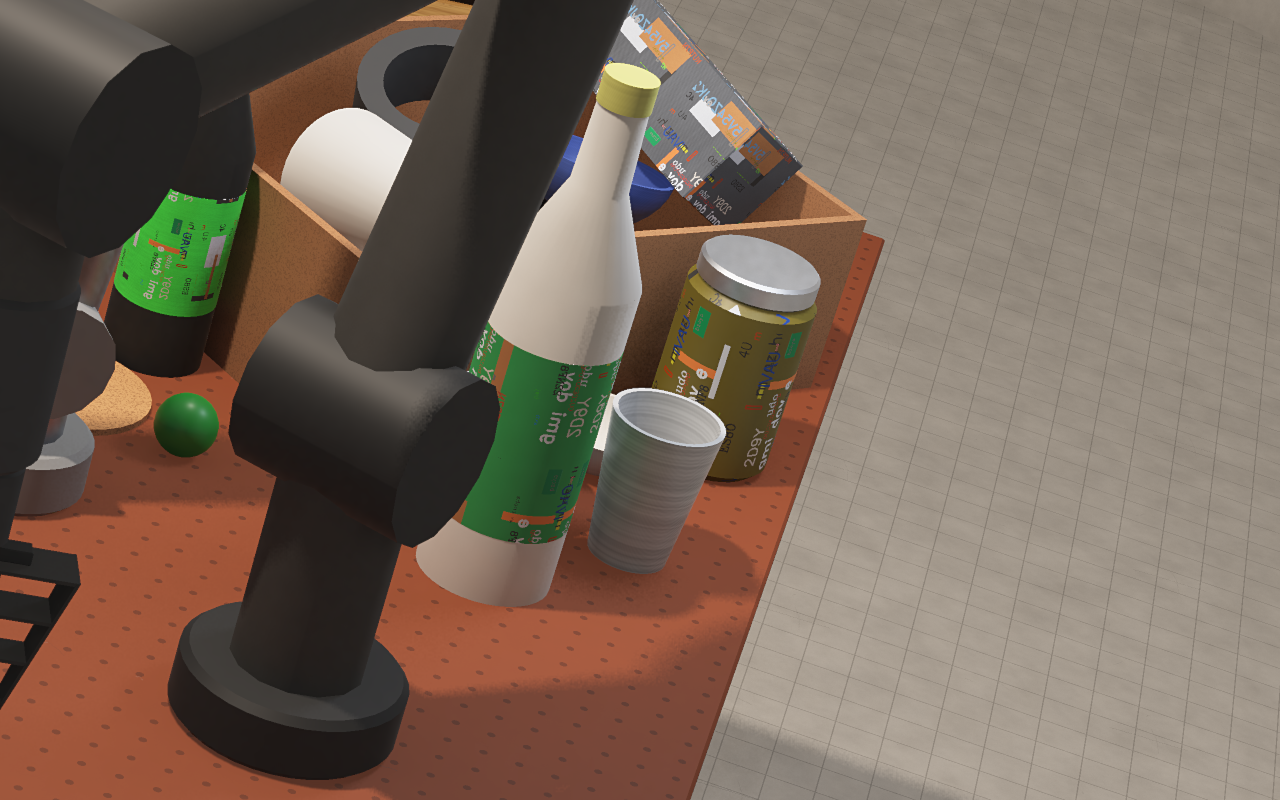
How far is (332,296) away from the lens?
7.350 feet

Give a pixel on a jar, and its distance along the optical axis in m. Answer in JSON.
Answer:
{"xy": [740, 343], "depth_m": 2.328}

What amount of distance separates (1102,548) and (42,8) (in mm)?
2551

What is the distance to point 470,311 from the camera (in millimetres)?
1893

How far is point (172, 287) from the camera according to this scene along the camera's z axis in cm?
226.6

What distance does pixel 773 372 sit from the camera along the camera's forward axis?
2343mm

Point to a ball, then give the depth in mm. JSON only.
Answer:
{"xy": [186, 425], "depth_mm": 2191}

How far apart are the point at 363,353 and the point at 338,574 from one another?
112 millimetres

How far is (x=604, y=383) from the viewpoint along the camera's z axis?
83.51 inches

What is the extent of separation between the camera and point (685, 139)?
246.8 cm

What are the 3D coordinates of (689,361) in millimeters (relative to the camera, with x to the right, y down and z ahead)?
(29, -23, 2345)

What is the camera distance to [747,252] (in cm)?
235.6

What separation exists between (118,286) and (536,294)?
0.313 m

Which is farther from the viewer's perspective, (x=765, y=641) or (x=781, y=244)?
(x=765, y=641)

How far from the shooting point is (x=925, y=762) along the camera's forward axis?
3.470 meters

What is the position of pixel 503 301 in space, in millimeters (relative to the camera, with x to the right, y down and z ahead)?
(-72, -52, 2104)

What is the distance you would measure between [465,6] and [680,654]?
1.637 metres

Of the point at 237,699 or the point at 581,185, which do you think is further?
the point at 581,185

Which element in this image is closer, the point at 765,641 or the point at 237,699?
the point at 237,699
